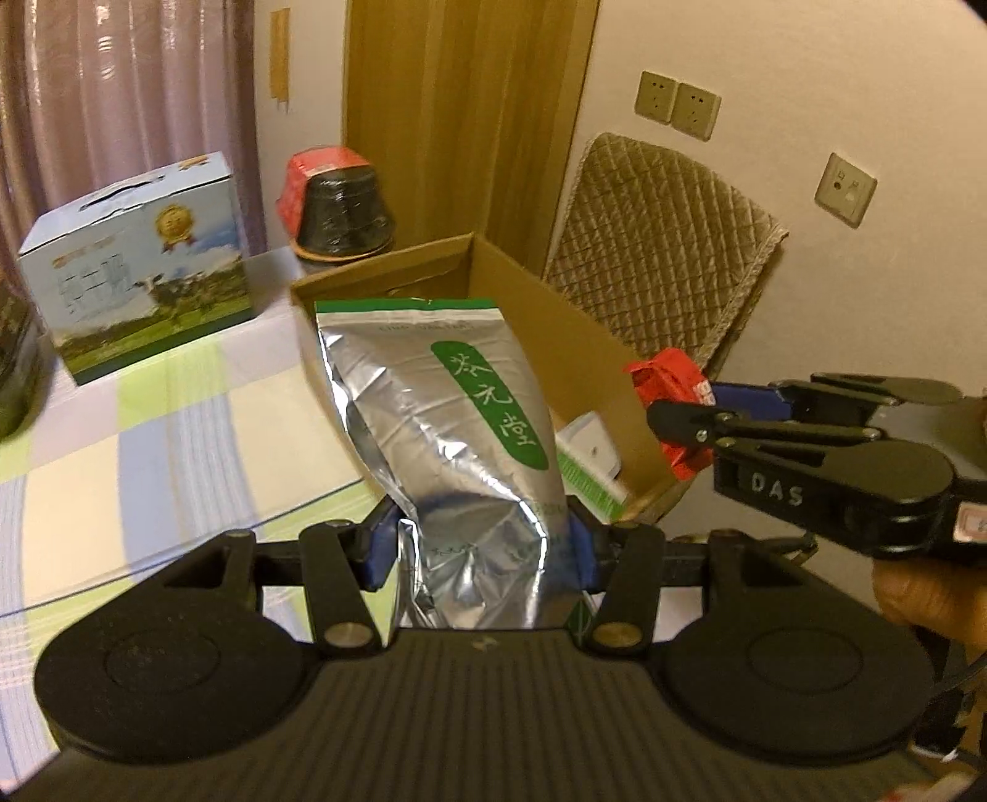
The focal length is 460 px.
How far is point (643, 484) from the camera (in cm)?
40.5
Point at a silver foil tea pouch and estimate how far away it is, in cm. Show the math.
Location: (437, 396)
Endpoints: (377, 479), (553, 434)
Size in the image = sqrt((553 - 377)^2 + (479 - 434)^2) = 182 px
Real size: about 5.6 cm
Depth = focal length * real size / size in the image = 460 * 5.6 / 182 = 14.2 cm
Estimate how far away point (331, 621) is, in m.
0.063
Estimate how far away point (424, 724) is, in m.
0.044
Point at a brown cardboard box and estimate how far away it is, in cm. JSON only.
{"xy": [577, 360], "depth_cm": 43.1}
